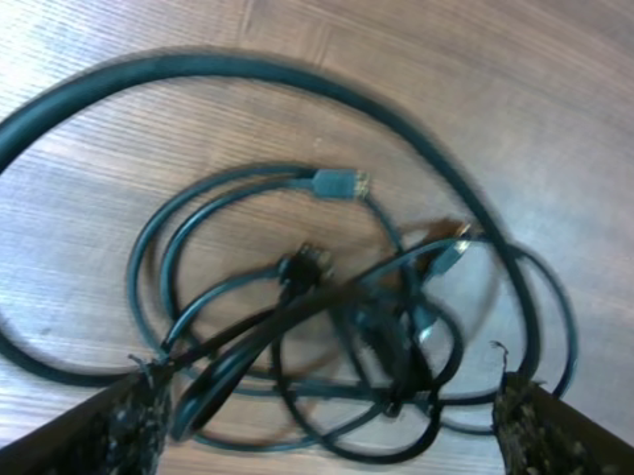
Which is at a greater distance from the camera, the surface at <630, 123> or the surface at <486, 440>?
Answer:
the surface at <486, 440>
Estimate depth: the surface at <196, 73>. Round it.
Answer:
8 in
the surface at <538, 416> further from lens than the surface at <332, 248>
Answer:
no
